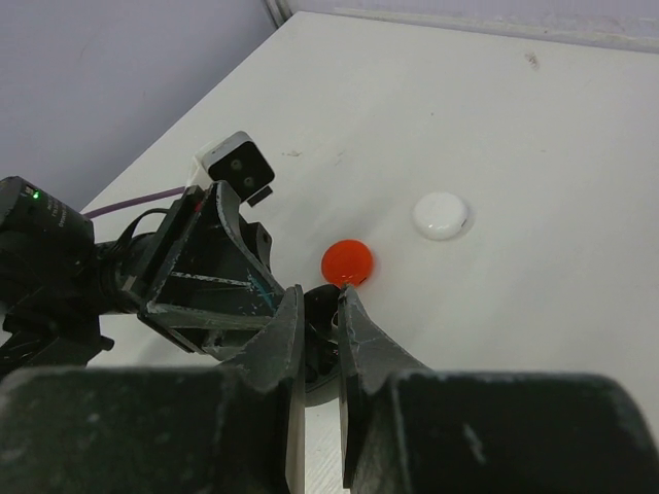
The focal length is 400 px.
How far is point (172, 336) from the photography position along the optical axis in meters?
0.24

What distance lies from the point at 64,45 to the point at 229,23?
0.864 feet

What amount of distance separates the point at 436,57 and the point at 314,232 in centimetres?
28.7

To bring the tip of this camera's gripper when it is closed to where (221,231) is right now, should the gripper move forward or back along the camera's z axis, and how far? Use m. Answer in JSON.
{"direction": "forward", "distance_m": 0.094}

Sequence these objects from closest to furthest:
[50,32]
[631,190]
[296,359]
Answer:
[296,359]
[631,190]
[50,32]

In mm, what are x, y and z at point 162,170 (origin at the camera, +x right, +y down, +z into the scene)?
(-247, -115, 592)

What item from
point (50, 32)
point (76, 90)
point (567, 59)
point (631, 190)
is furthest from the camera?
point (76, 90)

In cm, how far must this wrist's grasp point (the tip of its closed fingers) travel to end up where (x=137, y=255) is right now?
16.2

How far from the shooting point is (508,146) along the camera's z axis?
39.6 cm

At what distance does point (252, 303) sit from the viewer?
20.6 centimetres

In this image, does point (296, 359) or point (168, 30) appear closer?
point (296, 359)

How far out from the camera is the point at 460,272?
0.34 meters

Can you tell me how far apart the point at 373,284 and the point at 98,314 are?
0.22 meters

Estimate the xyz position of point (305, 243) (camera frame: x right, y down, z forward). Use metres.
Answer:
(-0.025, -0.005, 0.420)

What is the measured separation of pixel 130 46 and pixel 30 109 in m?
0.17

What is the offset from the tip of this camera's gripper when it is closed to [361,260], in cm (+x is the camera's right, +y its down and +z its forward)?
(3.1, -0.6, 21.4)

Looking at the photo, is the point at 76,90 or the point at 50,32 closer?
the point at 50,32

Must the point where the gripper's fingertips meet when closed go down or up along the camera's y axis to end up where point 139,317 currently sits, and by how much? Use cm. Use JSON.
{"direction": "down", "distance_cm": 2.1}

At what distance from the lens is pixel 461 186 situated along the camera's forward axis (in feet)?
1.28

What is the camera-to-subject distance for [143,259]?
0.23 meters

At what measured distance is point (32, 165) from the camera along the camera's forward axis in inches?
23.11

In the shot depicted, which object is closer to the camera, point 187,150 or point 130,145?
point 187,150

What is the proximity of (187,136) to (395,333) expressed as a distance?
1.518ft

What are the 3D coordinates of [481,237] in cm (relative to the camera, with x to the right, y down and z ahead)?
(13.4, -1.0, 35.3)

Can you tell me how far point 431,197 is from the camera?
0.37m

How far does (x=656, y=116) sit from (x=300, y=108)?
15.47 inches

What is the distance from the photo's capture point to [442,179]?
40.2 centimetres
